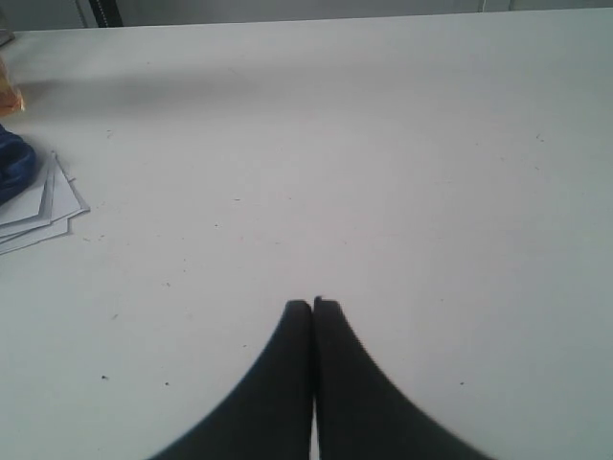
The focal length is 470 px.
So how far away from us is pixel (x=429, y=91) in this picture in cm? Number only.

49.0

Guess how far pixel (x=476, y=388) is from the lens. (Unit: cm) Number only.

23.3

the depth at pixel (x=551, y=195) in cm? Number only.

34.8

